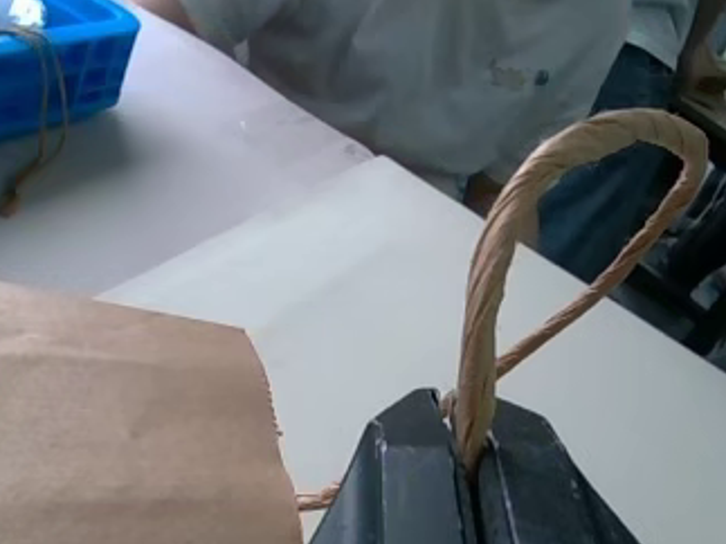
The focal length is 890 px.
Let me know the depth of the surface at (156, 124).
Approximately 22.2 inches.
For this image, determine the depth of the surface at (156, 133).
Approximately 21.8 inches.
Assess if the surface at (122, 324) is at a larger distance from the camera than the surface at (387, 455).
Yep.
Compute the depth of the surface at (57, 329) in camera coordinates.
Approximately 6.4 inches.
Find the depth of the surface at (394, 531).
Approximately 2.6 inches.
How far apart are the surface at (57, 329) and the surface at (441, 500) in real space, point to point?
Approximately 4.4 inches.
